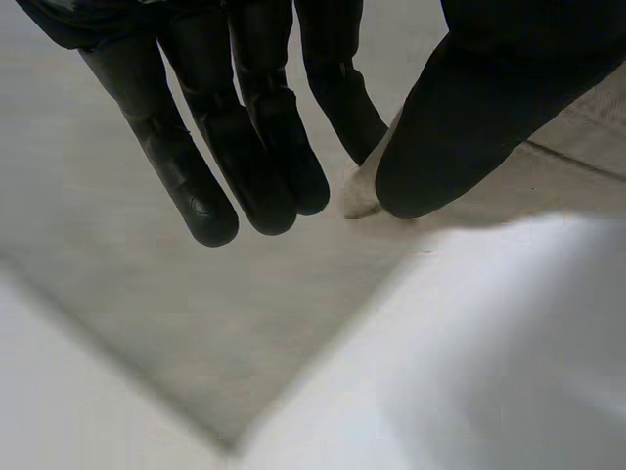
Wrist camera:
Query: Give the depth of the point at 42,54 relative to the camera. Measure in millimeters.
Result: Around 472 millimeters.
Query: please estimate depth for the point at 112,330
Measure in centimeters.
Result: Around 52.0 centimeters.
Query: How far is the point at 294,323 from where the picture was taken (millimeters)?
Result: Around 555 millimeters.
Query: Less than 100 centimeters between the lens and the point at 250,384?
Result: Yes.
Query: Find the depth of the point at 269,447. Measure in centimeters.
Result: Around 37.3 centimeters.
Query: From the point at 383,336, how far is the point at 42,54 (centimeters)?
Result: Around 52.6 centimeters.
